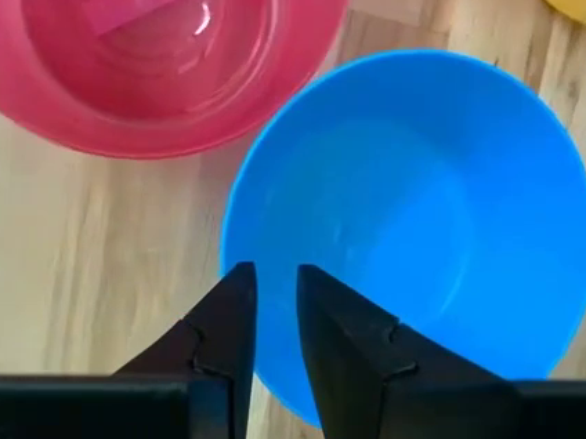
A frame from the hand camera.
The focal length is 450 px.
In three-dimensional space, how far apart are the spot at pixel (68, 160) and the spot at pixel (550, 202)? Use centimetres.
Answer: 17.4 cm
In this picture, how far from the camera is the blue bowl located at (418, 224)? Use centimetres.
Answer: 18.8 cm
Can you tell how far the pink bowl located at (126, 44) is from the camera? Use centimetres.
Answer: 16.0 cm
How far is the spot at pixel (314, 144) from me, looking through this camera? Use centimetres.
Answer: 16.9 cm
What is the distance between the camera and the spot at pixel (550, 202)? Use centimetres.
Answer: 16.8 cm
